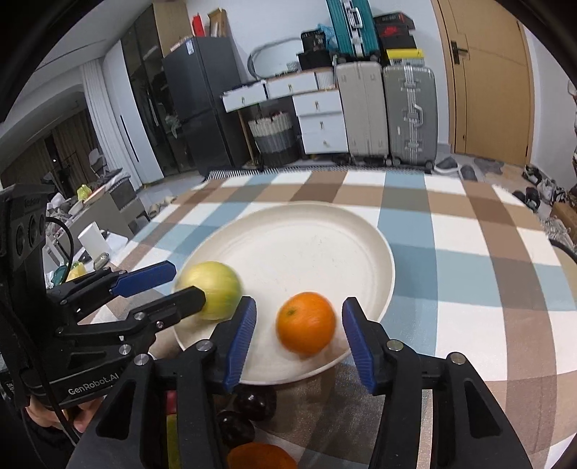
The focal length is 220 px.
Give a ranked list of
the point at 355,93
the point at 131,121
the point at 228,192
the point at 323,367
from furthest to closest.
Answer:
the point at 131,121 > the point at 355,93 > the point at 228,192 > the point at 323,367

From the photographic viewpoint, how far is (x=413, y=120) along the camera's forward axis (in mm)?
1213

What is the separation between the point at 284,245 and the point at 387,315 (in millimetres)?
130

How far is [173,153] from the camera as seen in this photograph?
2515 mm

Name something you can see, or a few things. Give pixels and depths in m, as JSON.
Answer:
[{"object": "cream plate", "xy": [307, 249], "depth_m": 0.227}, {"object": "yellow-green citrus fruit", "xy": [213, 289], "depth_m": 0.151}, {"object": "orange mandarin", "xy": [305, 323], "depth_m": 0.119}]

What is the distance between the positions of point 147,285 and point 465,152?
101.94 inches

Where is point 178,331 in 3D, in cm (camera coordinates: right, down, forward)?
(-9.6, 6.5, 14.9)

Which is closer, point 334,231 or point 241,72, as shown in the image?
point 334,231

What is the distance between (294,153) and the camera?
187.2 centimetres

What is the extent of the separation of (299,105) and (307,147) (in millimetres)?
383

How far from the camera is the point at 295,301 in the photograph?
0.128 metres

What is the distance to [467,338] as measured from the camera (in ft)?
0.394

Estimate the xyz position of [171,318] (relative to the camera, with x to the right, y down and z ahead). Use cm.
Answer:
(-7.8, 4.2, 11.5)

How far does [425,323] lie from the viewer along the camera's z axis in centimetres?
14.2

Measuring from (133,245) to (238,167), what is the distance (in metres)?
2.009

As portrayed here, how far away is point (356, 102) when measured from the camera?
1313 mm

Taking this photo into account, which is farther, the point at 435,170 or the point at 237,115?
the point at 237,115

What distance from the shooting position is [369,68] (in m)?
1.092
